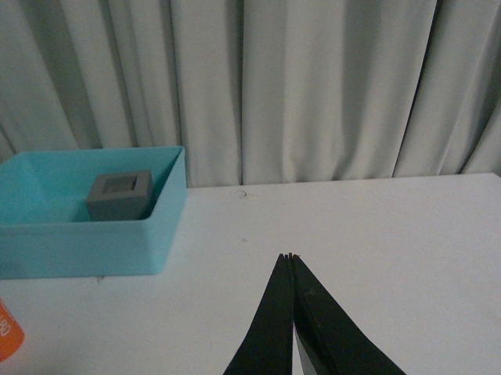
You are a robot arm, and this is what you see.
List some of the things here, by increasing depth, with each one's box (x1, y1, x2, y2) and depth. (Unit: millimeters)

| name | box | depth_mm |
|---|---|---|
| gray block | [85, 170, 154, 221] | 483 |
| gray curtain | [0, 0, 501, 187] | 544 |

